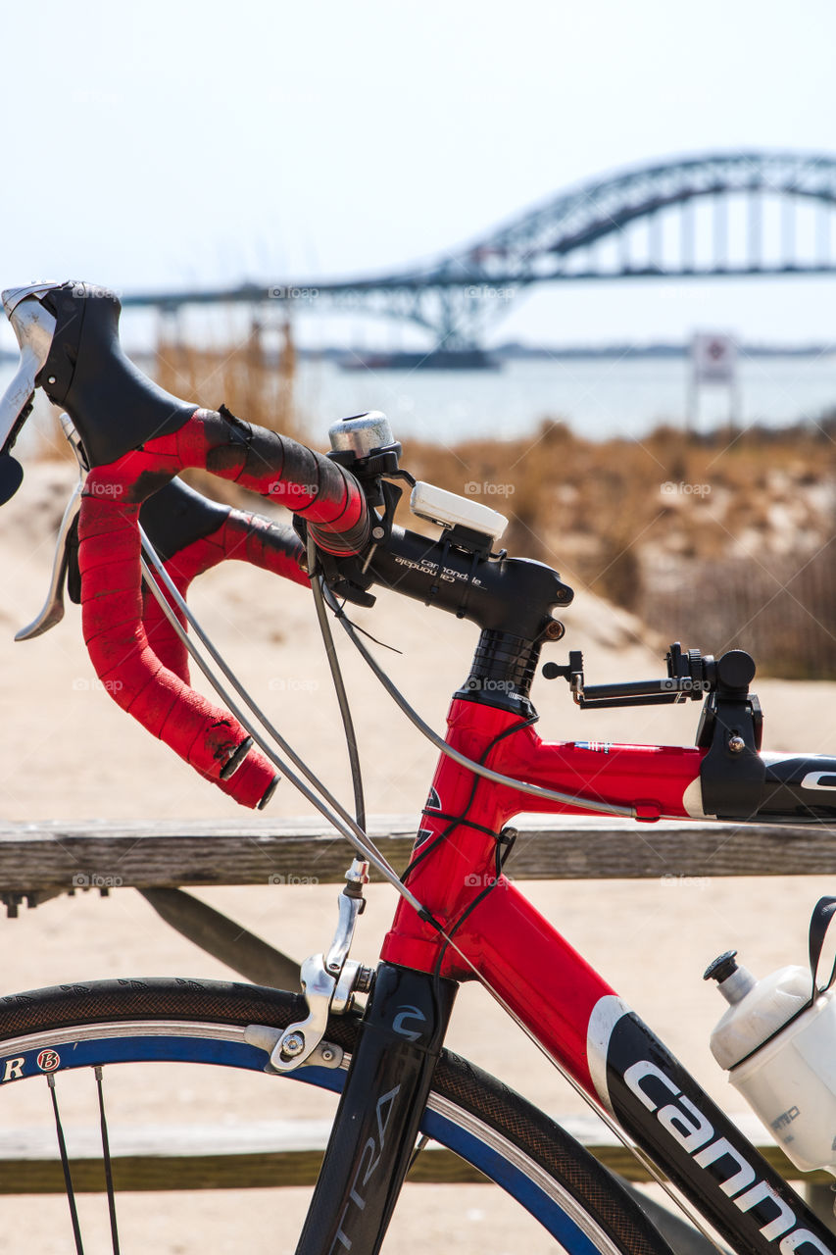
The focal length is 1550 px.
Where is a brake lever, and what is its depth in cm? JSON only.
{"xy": [61, 547], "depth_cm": 82.8}
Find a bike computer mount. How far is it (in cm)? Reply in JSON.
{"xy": [715, 720], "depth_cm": 88.3}
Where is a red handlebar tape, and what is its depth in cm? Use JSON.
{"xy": [124, 595], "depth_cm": 78.5}
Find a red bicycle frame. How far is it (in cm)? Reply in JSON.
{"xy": [505, 909], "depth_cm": 88.0}
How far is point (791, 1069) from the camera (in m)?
0.874
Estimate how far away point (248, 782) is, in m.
0.832
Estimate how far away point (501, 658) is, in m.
0.874
